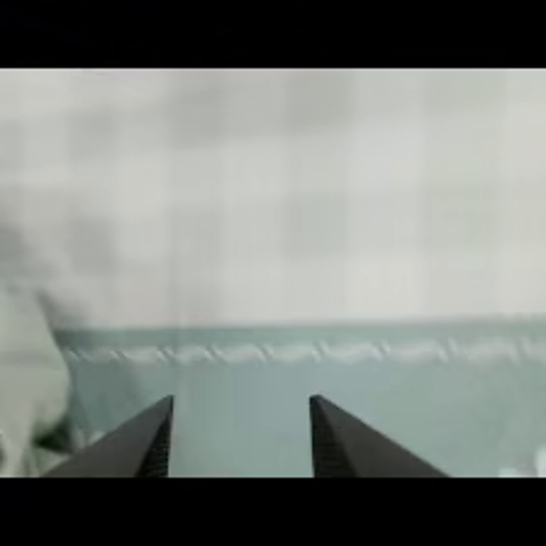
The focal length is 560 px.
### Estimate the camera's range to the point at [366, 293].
~13 inches.

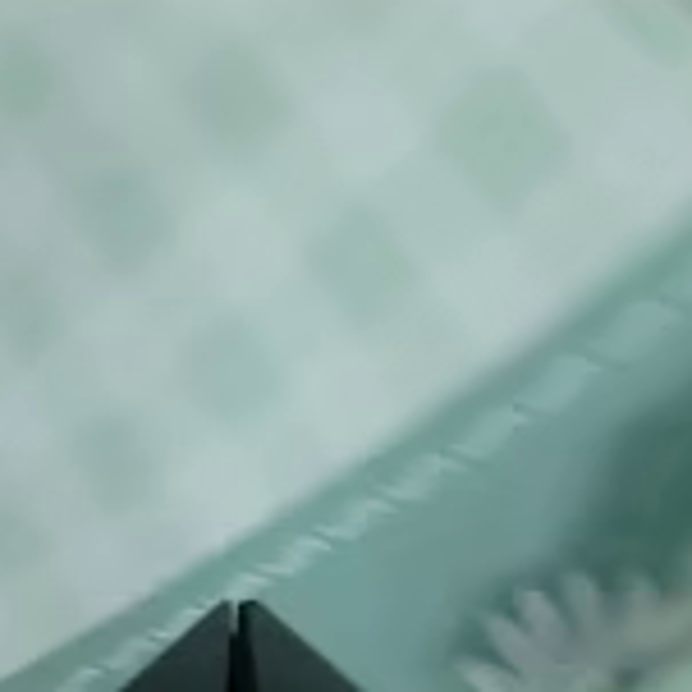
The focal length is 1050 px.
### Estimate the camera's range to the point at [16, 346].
~20 inches.

